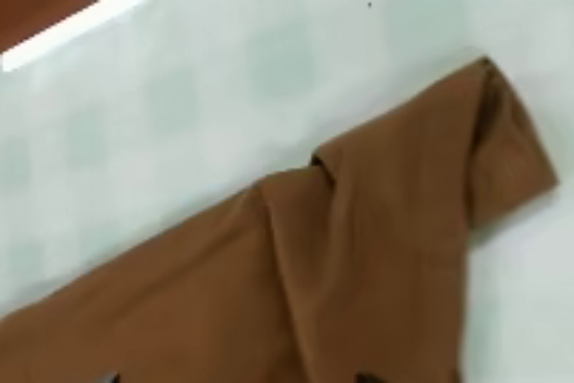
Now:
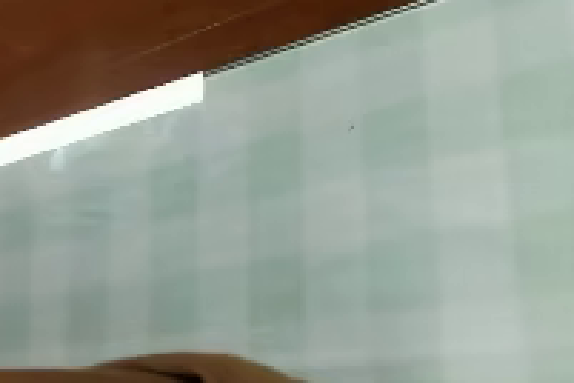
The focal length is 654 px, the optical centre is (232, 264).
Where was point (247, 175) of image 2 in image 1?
[249, 76]
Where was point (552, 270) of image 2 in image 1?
out of view
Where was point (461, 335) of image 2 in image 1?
[512, 241]
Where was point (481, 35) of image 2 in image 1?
out of view
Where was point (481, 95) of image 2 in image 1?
out of view
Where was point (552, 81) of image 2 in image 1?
out of view
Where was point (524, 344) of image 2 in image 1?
out of view
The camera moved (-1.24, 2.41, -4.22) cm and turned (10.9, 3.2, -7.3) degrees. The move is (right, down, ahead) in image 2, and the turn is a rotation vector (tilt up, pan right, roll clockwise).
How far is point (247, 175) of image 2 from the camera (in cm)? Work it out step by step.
In image 1: (249, 76)
Lens distortion: small
Without the rotation = (249, 76) rotated by (-10.9, -3.2, 7.3) degrees = (228, 206)
Parallax in y = 206 − 175 = 31 px
Pixels from centre = 206 − 264 = -58 px
Depth = (focal length × move down − pixels from centre × move ahead) ÷ parallax = (654 × 2.41 − (-58) × (-4.22)) ÷ 31 = (1576.14 − 244.76) ÷ 31 = 1331.38 ÷ 31 = 42.9 cm
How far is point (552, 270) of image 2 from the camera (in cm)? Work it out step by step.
In image 1: out of view, so can't triangulate
Depth ≈ 32.5 cm
